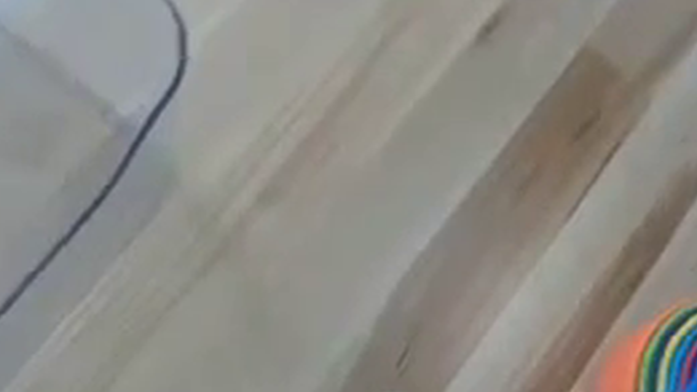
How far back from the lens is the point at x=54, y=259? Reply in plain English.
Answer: Somewhere near 0.361 metres.
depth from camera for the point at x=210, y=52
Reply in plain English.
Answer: The camera is 0.401 metres from the point at x=210, y=52.
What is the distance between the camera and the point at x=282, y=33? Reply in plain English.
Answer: Estimated at 0.409 metres.
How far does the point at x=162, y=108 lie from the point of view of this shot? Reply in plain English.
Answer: Depth: 0.389 metres.
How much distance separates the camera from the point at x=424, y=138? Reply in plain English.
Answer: Maybe 0.401 metres.
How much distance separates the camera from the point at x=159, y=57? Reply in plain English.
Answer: About 0.397 metres.
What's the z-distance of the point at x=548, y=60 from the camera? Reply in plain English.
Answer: I'd estimate 0.423 metres.
